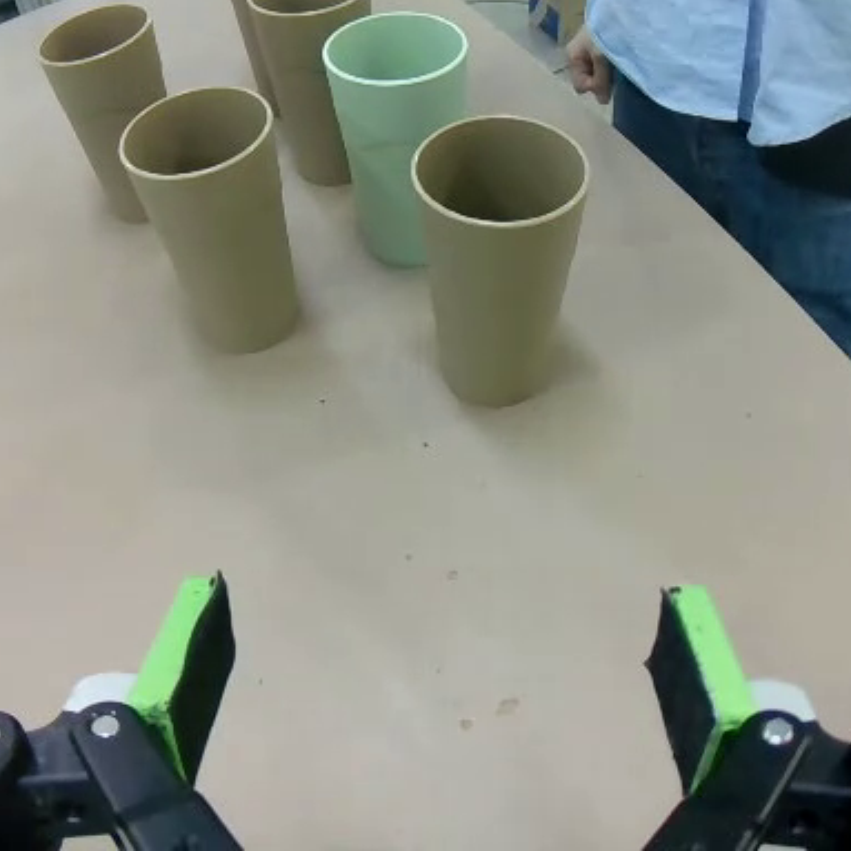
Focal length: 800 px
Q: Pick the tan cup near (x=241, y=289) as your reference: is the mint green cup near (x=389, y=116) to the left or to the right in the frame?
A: Right.
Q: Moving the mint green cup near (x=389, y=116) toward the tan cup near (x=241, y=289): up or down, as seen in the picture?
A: Down.
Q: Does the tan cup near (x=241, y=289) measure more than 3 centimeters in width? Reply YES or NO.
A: YES.
